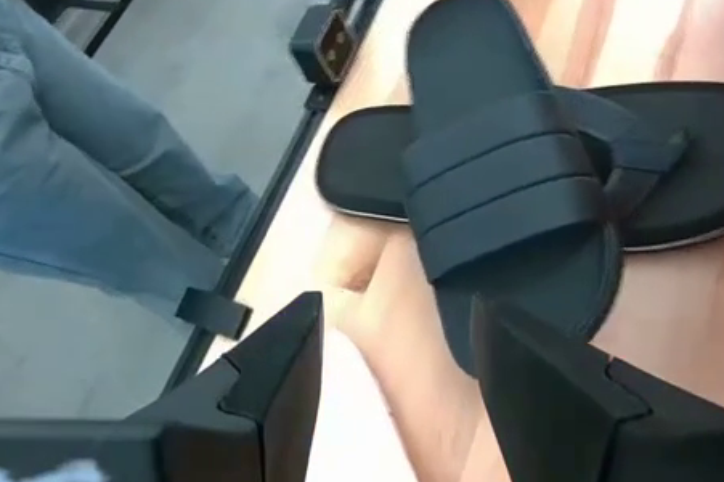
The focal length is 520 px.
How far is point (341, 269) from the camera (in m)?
0.354
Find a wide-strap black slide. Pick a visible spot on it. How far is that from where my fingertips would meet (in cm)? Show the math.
Where the fingertips would meet: at (396, 311), depth ~ 10.9 cm
Wide-strap black slide: at (506, 203), depth ~ 23.2 cm
Forward = object depth - fingertip depth = 23.2 - 10.9 = 12.3 cm
Right of the fingertips ~ 6.1 cm
Down from the fingertips ~ -2.7 cm
Straight-line distance = sqrt(forward**2 + right**2 + down**2) = sqrt(12.3**2 + 6.1**2 + (-2.7)**2) = 14.0 cm
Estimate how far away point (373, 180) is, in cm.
35.3
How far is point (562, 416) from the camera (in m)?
0.070
